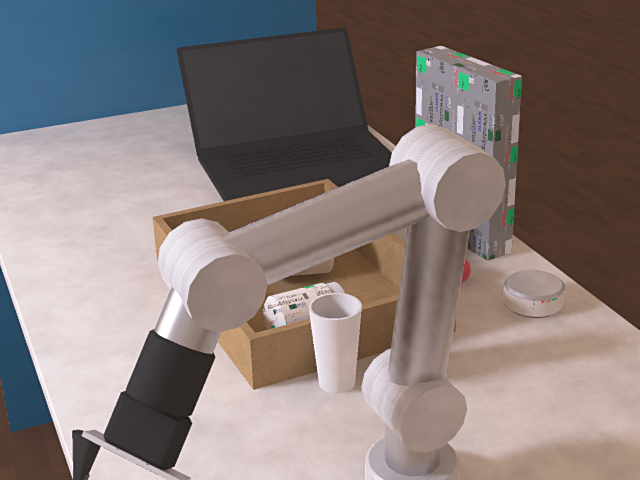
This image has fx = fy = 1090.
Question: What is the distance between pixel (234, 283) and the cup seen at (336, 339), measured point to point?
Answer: 0.34 m.

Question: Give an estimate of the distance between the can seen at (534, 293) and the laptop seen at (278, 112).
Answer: 0.78 m.

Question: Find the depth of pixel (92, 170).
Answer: 2.04 m.

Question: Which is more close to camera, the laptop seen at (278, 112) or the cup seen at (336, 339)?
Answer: The cup.

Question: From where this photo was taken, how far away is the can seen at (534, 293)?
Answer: 1.51 m.

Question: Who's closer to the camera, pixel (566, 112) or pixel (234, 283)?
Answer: Pixel (234, 283).

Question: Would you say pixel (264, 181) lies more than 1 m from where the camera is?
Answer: Yes.

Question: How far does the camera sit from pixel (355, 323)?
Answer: 1.33 m.

